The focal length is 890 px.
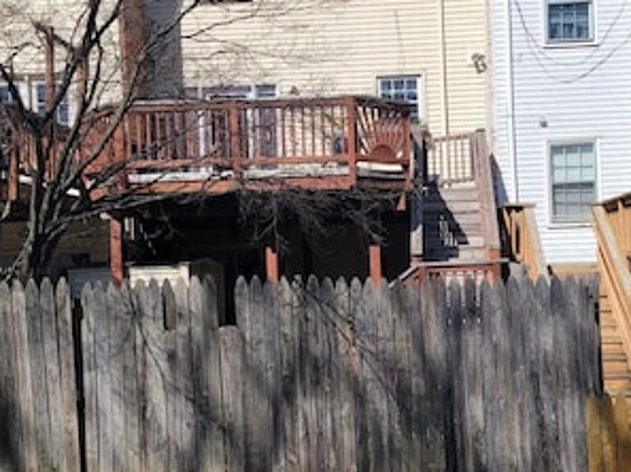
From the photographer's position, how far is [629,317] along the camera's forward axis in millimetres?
8296

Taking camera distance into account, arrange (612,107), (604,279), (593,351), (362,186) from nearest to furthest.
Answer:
(593,351) → (604,279) → (362,186) → (612,107)

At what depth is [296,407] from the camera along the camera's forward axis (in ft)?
21.1

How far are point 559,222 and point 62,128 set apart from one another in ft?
28.8

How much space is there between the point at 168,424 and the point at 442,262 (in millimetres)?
6074

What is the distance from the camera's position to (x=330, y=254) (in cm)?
1558

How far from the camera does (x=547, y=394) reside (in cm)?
613

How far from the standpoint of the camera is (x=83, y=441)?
269 inches

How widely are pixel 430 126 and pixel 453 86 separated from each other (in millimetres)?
882

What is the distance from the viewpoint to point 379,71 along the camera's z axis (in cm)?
1674

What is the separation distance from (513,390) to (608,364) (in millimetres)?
3167

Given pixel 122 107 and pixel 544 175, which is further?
pixel 544 175

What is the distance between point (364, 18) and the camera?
1684 cm

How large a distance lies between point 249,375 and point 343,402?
720 millimetres

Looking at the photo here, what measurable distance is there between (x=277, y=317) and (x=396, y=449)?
1.29 metres

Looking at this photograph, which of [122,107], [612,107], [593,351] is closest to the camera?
[593,351]

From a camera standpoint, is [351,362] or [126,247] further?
[126,247]

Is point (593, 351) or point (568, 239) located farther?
point (568, 239)

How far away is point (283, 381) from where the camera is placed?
645 cm

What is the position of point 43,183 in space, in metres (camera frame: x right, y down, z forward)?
(-2.45, -0.47, 8.31)

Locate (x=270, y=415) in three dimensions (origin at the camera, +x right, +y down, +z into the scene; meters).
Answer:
(-0.32, 1.31, 6.48)

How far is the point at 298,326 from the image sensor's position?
21.2ft

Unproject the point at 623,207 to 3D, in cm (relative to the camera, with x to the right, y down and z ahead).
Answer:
(427, -40, 1197)
